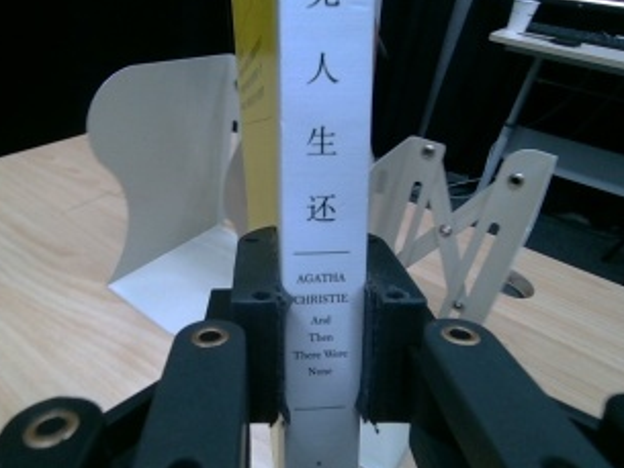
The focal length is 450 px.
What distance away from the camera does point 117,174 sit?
12.52 inches

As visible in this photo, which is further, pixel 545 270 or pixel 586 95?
pixel 586 95

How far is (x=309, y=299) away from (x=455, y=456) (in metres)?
0.03

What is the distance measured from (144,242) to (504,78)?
192.0 centimetres

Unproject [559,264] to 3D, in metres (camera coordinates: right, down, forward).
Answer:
(0.267, 0.033, 0.508)

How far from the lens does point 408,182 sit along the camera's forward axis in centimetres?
33.2

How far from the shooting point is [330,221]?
0.08m

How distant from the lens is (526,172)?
0.29 m

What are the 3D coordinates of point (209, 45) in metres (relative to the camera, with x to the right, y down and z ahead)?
(-0.360, -0.660, 1.524)

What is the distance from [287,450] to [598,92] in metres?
2.01

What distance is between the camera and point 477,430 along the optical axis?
55 millimetres

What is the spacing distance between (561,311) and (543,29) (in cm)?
161.1

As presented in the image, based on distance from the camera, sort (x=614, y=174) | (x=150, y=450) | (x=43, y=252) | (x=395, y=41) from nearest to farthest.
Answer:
(x=150, y=450), (x=43, y=252), (x=614, y=174), (x=395, y=41)

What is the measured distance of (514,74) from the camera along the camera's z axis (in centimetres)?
188.9

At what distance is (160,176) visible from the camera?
35.5 centimetres

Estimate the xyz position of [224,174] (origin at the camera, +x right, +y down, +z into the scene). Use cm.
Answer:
(-8.6, -5.8, 42.5)

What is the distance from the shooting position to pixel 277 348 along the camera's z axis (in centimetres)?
7.7

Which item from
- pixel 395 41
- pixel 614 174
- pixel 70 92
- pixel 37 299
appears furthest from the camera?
pixel 395 41

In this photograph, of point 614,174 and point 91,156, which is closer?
point 91,156

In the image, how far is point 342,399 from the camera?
8.5cm

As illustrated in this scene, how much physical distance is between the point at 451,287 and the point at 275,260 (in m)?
0.28

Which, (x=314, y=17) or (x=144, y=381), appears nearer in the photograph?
(x=314, y=17)

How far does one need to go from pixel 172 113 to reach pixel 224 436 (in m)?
0.33
